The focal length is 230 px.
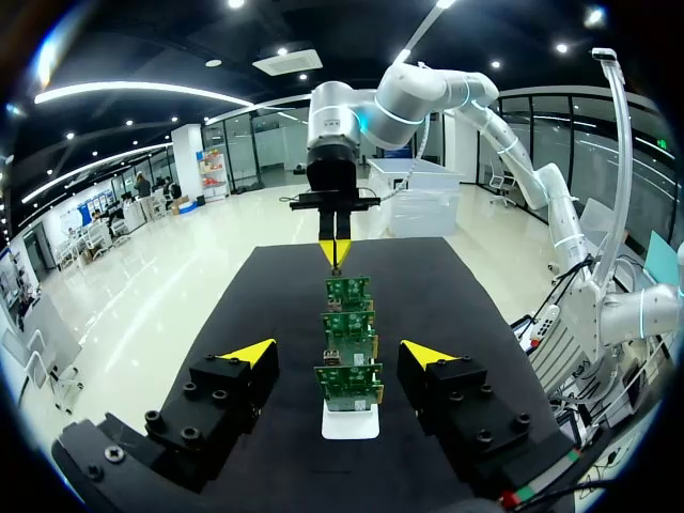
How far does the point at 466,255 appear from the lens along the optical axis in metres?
2.211

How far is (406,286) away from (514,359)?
0.315 m

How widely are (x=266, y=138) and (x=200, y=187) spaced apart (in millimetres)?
2245

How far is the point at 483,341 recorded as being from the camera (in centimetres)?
36.0

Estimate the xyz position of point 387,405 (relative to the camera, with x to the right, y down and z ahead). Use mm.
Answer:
(65, 218, 283)

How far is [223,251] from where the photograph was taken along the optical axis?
2.642 meters

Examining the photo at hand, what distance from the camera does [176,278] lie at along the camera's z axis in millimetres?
2148

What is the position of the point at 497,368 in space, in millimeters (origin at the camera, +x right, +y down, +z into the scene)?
(274, 193, 300)

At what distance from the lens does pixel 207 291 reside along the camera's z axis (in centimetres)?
191.3

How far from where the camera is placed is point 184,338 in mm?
1375

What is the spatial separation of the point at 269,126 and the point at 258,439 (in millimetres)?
6151

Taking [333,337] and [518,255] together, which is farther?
[518,255]

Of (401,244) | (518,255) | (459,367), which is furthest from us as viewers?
(518,255)

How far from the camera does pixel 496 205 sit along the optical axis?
12.519ft

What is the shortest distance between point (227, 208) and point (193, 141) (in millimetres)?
2575

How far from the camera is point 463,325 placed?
40.7 centimetres

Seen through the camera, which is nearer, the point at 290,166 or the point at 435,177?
the point at 435,177

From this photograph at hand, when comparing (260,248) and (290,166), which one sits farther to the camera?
(290,166)

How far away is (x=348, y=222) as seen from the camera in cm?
32.3

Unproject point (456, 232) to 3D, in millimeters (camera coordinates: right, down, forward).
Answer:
(1510, -374, 2741)

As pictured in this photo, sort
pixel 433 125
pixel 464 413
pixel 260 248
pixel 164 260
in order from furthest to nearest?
pixel 433 125, pixel 164 260, pixel 260 248, pixel 464 413

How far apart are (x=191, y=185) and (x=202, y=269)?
13.758 ft

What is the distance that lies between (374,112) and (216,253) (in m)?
2.829
